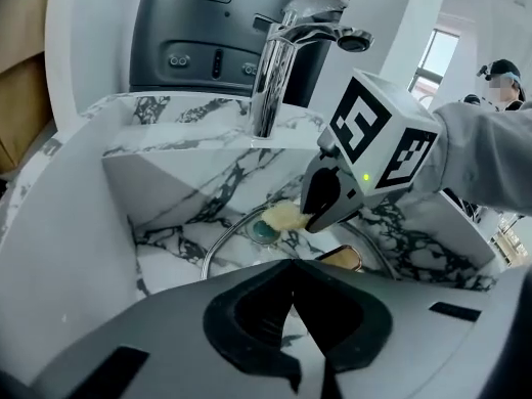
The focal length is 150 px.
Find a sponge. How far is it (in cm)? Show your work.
Position in the image: (282, 217)
Edges: (271, 207), (302, 228)
Size in the image = √((302 − 271)² + (228 − 207)²) = 37 px
Real size ≈ 5.9 cm
Depth = focal length × real size / size in the image = 150 × 5.9 / 37 = 23.9 cm
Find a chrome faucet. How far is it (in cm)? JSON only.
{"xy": [266, 105], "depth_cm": 19.5}
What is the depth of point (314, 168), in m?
0.215
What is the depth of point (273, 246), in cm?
24.1
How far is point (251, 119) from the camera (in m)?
0.209
